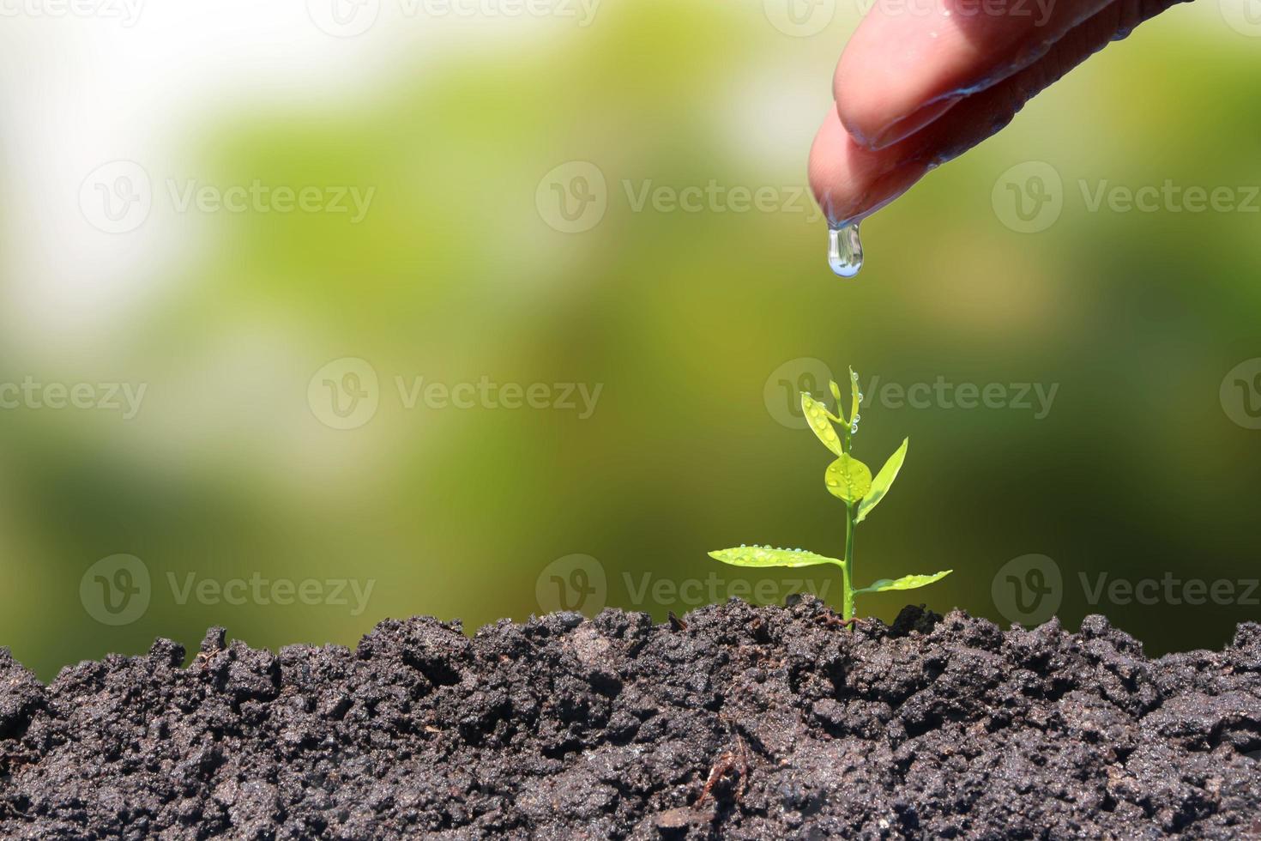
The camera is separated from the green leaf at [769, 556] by 197 mm.
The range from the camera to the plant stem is 202 mm.
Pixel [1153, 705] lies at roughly 186 mm from the camera.
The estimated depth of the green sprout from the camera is 199 mm.
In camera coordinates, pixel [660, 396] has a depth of 212 mm.
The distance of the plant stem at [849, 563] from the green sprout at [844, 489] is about 10 mm.
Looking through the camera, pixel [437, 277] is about 209 mm away.
